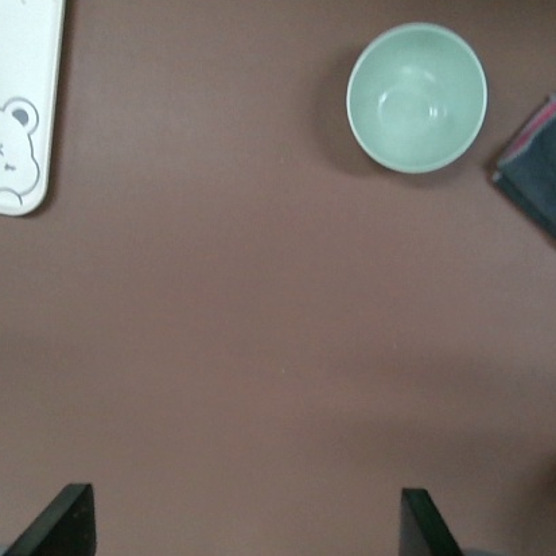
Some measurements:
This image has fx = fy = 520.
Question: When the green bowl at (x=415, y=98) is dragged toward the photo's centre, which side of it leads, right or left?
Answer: left

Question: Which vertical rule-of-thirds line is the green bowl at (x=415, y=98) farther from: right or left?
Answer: left

